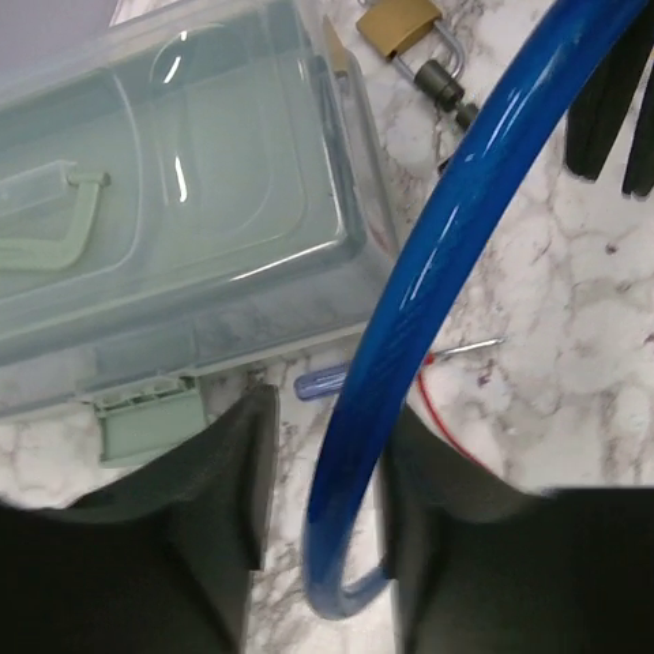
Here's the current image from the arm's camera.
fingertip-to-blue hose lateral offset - right 0.04 meters
